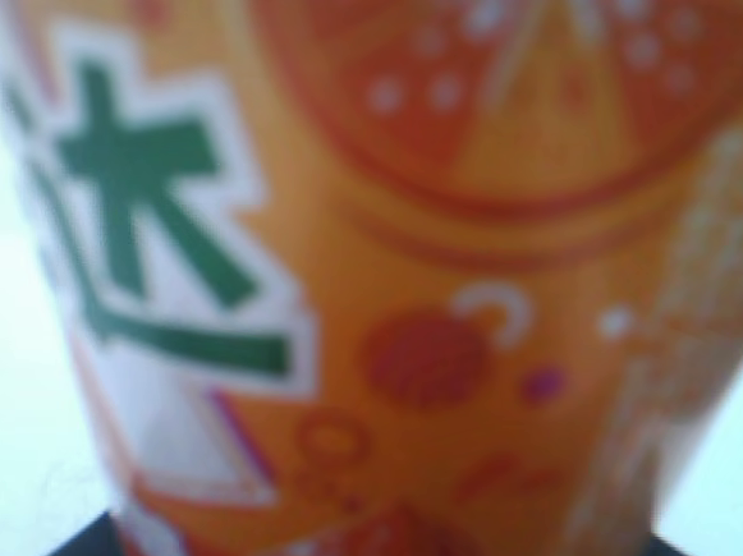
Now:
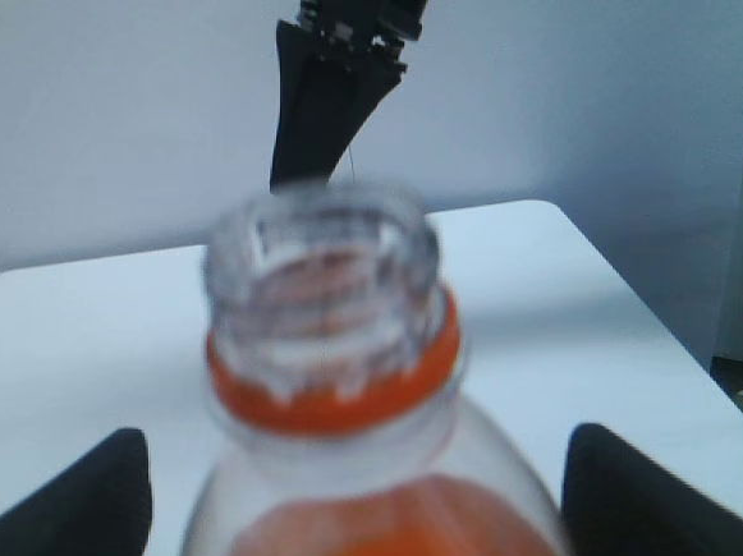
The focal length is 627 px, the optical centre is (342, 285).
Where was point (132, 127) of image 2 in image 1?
out of view
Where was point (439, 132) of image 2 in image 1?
out of view
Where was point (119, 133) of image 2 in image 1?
out of view
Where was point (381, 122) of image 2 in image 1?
out of view
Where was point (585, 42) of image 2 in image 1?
out of view
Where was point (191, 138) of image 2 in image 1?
out of view
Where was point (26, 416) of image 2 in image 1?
out of view
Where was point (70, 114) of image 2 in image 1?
out of view
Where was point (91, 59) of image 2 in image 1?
out of view
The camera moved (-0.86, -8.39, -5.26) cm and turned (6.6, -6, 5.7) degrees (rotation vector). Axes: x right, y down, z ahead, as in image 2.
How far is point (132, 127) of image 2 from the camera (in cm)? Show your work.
In image 1: out of view, so can't triangulate
Depth ≈ 66.5 cm
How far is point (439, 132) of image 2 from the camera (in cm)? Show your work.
In image 1: out of view, so can't triangulate
Depth ≈ 67.1 cm
